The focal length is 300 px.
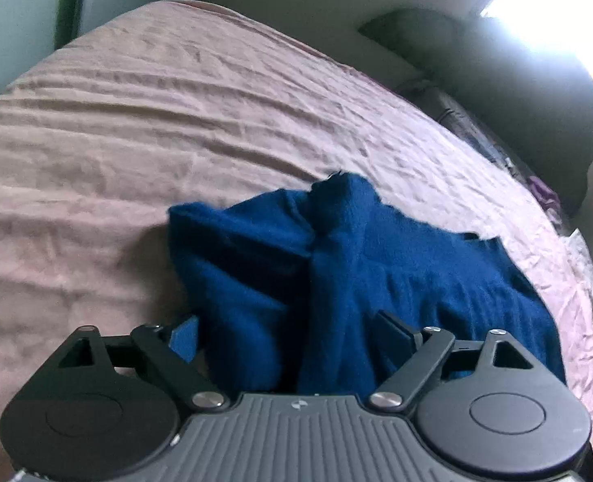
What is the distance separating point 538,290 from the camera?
0.41 m

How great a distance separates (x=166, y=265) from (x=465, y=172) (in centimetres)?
56.3

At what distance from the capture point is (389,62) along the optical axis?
1.22 m

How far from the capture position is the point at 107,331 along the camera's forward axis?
0.398 feet

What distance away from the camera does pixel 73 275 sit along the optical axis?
0.407 ft

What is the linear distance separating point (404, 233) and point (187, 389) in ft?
0.79

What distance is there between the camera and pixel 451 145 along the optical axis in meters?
0.57

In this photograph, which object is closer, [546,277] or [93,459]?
[93,459]

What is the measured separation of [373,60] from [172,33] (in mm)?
1209

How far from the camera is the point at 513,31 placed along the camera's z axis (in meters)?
0.92

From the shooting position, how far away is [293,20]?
111.0 cm

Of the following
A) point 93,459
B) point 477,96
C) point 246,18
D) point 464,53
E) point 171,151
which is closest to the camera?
point 93,459

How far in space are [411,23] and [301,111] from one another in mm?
1239

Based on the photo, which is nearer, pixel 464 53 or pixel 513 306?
pixel 513 306

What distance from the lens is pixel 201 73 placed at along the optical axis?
0.28 metres

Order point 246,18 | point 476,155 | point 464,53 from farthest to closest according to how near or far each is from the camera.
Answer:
point 464,53, point 476,155, point 246,18

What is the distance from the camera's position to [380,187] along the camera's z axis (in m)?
0.31

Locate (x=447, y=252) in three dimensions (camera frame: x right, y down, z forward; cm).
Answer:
(15.8, 1.2, 28.7)

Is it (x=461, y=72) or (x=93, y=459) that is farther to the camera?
(x=461, y=72)

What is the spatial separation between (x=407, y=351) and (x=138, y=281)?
0.437ft

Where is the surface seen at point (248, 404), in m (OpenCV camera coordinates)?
(-0.011, 0.037, 0.060)

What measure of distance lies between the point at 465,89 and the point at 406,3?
543 mm

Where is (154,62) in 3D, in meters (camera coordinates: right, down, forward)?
(-0.152, -0.190, 0.256)
